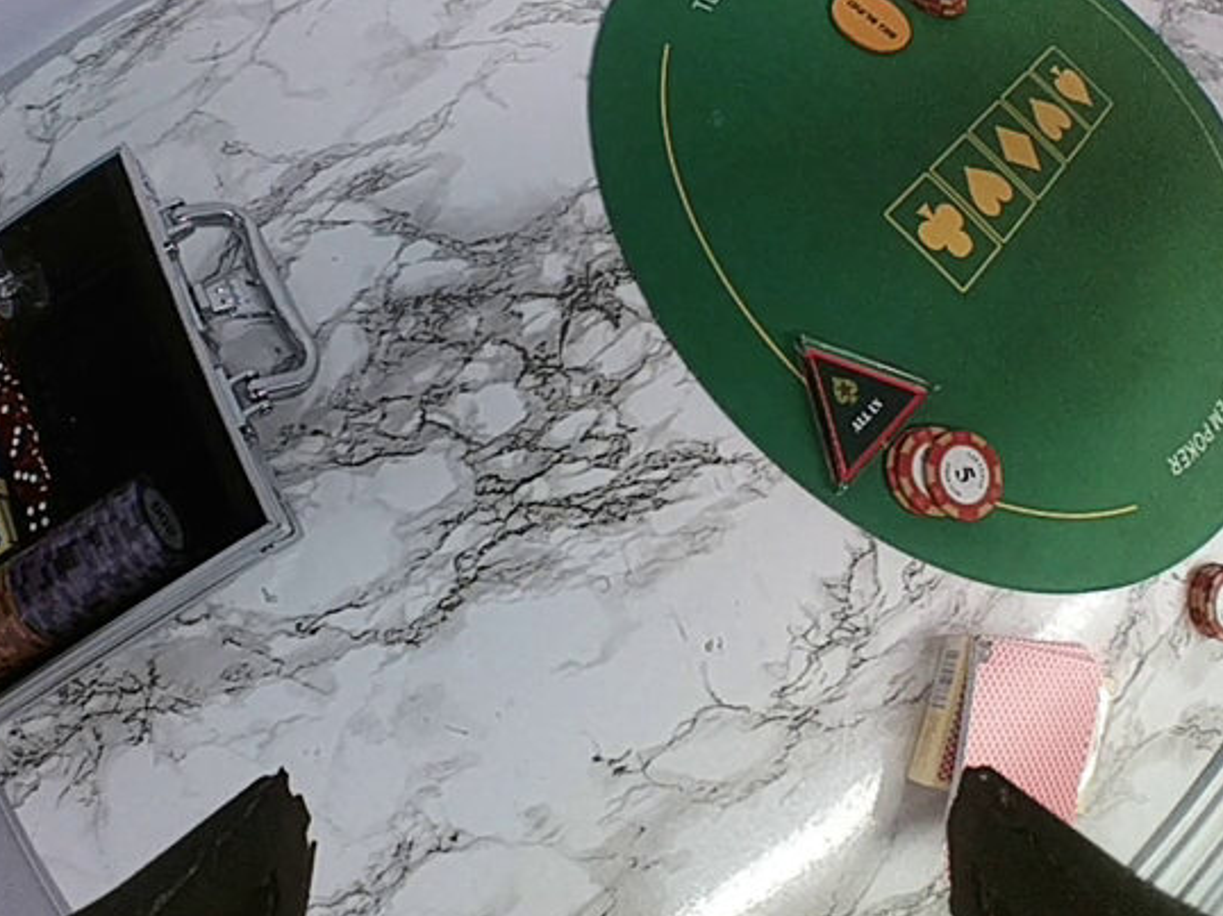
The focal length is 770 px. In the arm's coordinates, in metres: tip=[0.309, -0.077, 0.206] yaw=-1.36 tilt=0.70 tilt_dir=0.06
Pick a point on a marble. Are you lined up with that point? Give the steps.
Marble: at (583, 685)
Spot straight below the gripper: (565, 698)
Gap right in the image ≈ 0.007 m
Gap up in the image ≈ 0.005 m
Image right, in the arm's axes = (cos(yaw), sin(yaw)) = (cos(-1.36), sin(-1.36)) = (0.209, -0.978)
Image up, in the arm's axes = (-sin(yaw), cos(yaw)) = (0.978, 0.209)
Move = gap right × image right + gap up × image up = 0.007 × (0.209, -0.978) + 0.005 × (0.978, 0.209) = (0.006, -0.006) m
Goal = tip + move = (0.309, -0.077) + (0.006, -0.006) = (0.315, -0.083) m
Distance to move = √(0.006² + (-0.006)²) = 0.008 m
Lined up (within 0.02 m)? 0.008 < 0.02, so yes
